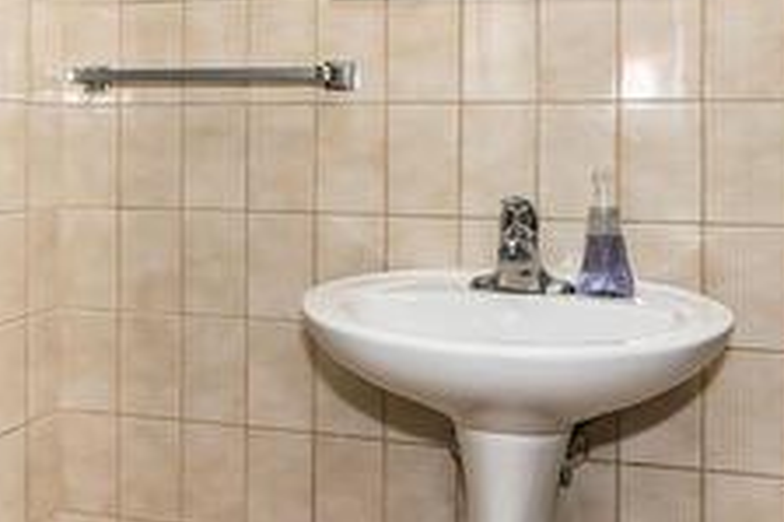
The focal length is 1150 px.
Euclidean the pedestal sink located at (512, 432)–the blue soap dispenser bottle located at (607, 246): 31 cm
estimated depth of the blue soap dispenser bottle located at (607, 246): 162 cm
